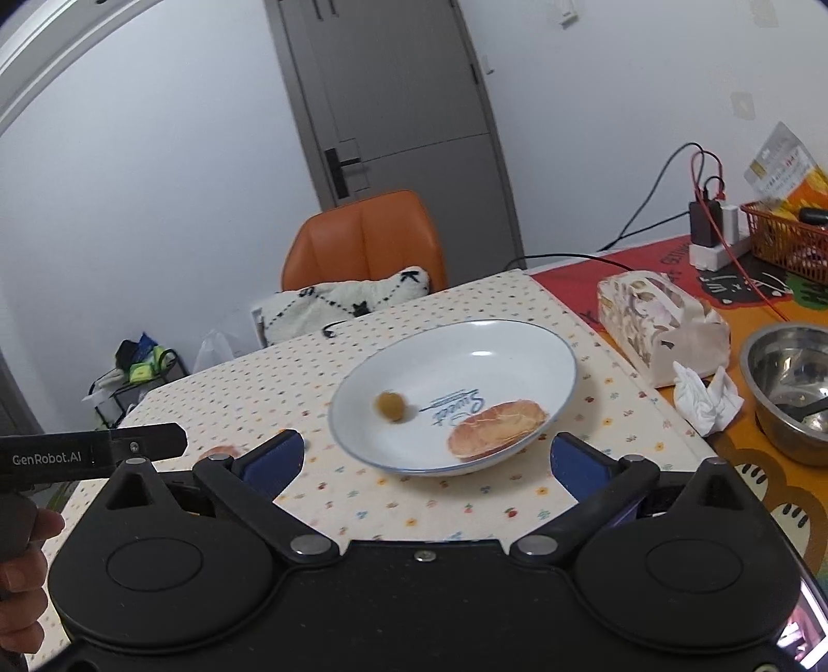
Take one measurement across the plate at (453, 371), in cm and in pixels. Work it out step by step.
Actual span: about 19.7 cm
Edge pixels: (332, 435), (576, 364)
Span in the image = sqrt((576 - 332)^2 + (435 - 364)^2) = 254 px
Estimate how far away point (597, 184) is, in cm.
105.7
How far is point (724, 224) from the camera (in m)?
0.437
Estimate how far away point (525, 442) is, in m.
0.236
